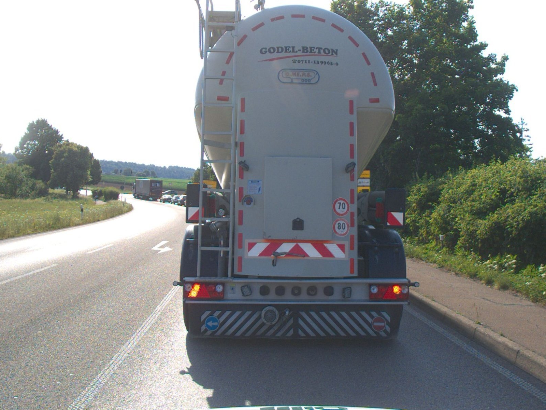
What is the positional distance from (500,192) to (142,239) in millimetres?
13466

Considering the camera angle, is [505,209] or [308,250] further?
[505,209]

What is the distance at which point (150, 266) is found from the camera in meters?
12.9

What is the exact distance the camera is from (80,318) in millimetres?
7117

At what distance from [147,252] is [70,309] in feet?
28.4

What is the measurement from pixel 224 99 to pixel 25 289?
5.24m

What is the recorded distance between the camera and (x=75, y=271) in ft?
38.5

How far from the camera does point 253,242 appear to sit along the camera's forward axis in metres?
5.93

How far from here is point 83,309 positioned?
25.8 ft

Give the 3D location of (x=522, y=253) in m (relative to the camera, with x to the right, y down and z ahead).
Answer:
(5.11, 0.94, 11.25)

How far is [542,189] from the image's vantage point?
10843 millimetres

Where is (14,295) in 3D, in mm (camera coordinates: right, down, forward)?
(-4065, 1350, 8670)

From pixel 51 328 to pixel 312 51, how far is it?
436 centimetres

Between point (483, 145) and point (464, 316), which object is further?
point (483, 145)

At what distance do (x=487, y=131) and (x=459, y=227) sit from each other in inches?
497

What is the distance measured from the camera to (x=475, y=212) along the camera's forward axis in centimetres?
1318

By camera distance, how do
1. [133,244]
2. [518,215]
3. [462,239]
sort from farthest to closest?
[133,244], [462,239], [518,215]

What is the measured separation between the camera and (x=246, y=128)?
19.9 feet

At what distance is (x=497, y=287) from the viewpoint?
31.9ft

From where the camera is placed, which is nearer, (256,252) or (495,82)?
(256,252)

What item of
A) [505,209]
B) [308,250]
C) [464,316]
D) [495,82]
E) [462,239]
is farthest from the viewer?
[495,82]

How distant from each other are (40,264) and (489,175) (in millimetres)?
11120

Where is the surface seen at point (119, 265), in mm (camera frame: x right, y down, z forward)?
(-3595, 1358, 12935)
